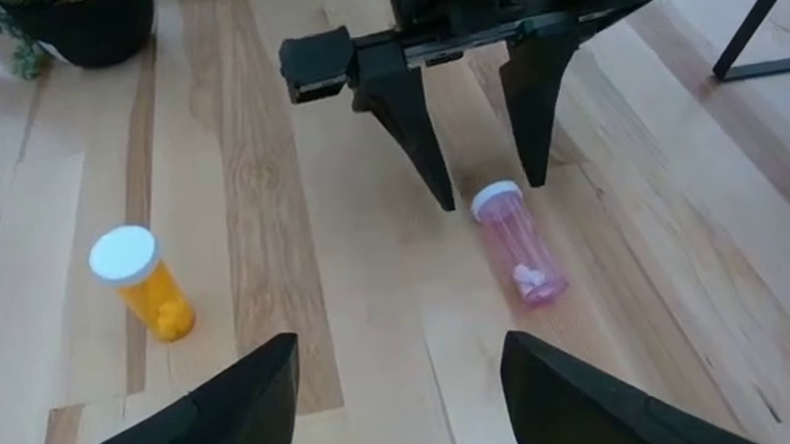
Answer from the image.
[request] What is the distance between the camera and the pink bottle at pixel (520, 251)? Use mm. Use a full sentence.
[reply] From where the picture was taken, the pink bottle at pixel (520, 251) is about 265 mm away.
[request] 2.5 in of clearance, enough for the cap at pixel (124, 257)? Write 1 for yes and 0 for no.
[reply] 1
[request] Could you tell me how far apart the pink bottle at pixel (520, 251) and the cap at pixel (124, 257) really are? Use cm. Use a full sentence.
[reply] In the real scene, the pink bottle at pixel (520, 251) and the cap at pixel (124, 257) are separated by 19.1 cm, point to point.
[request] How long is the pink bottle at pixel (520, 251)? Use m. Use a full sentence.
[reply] The true length of the pink bottle at pixel (520, 251), not its pixel size, is 0.065 m.
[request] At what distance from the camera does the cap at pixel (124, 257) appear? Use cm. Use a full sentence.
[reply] In this image, the depth of the cap at pixel (124, 257) is roughly 20.0 cm.
